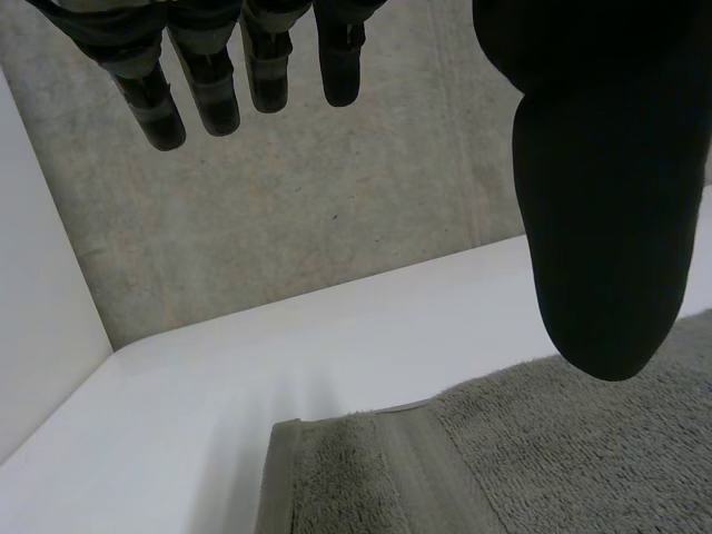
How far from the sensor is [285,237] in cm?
63.4

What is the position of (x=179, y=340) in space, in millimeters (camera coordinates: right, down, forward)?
(-236, 94, 579)

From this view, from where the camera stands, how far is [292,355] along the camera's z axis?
0.452 meters

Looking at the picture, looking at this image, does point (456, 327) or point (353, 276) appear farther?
point (353, 276)

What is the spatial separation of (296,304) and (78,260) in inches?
12.01

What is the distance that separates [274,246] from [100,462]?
1.173ft

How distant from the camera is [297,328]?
1.701 ft

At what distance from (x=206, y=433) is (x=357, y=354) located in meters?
0.147

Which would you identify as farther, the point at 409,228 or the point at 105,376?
the point at 409,228

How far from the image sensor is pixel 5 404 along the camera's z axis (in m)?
0.390

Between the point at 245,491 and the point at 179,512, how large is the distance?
0.041 meters

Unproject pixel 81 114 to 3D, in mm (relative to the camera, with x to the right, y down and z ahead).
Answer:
(-357, -203, 561)

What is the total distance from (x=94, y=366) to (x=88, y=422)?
15.5 cm

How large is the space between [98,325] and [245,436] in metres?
0.376

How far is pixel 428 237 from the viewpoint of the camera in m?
0.667

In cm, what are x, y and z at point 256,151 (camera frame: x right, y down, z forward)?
(-13.9, -16.5, 60.4)

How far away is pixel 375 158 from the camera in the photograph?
0.631m

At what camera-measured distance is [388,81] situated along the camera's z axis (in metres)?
0.611

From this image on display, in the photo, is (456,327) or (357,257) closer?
(456,327)

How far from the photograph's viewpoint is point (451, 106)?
632 millimetres

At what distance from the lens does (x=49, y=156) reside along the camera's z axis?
1.856 feet
